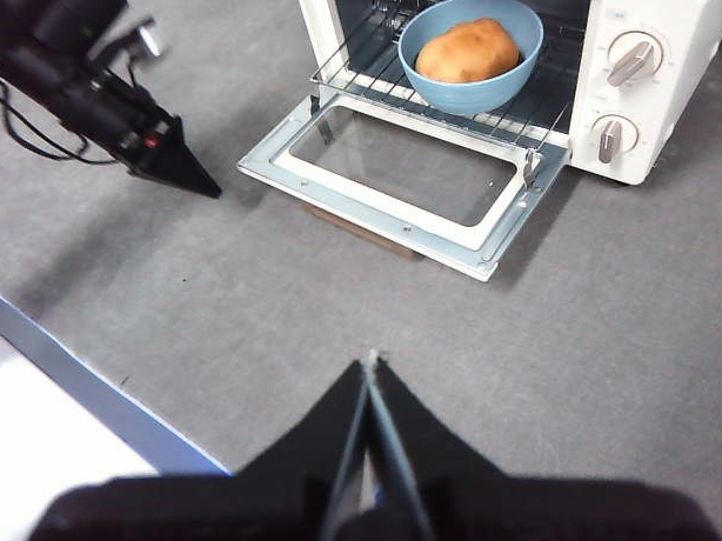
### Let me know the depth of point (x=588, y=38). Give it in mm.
Close to 390 mm.

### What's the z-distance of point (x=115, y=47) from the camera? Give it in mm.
It's 454 mm away.

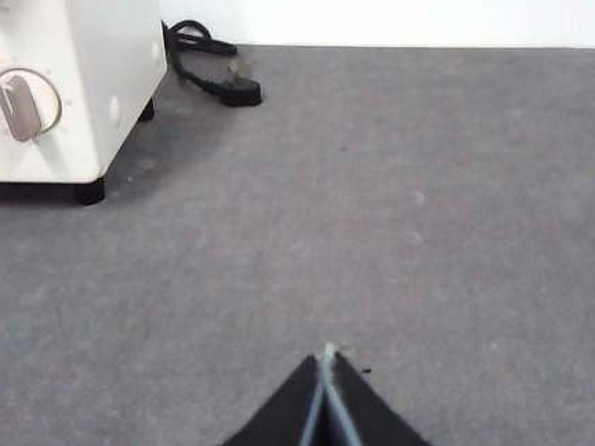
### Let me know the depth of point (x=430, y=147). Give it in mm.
Close to 499 mm.

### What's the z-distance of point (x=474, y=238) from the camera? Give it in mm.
It's 385 mm away.

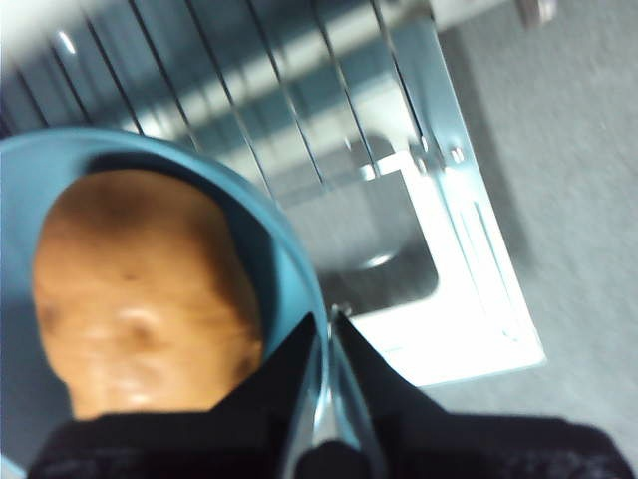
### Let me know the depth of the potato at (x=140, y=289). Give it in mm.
Close to 114 mm.

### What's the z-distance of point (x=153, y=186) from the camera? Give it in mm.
It's 119 mm away.

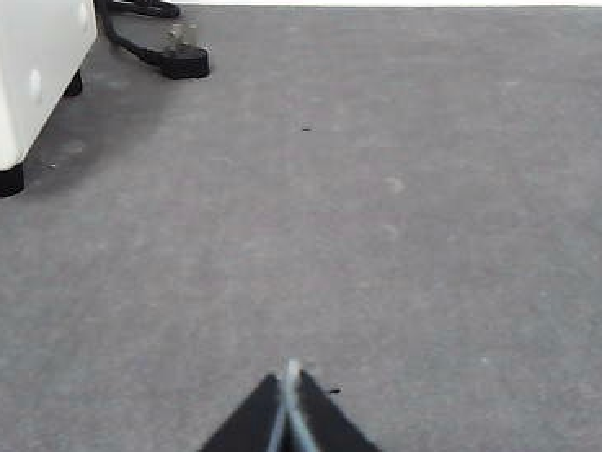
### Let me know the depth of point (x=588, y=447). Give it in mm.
Close to 270 mm.

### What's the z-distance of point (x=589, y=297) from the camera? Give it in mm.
It's 346 mm away.

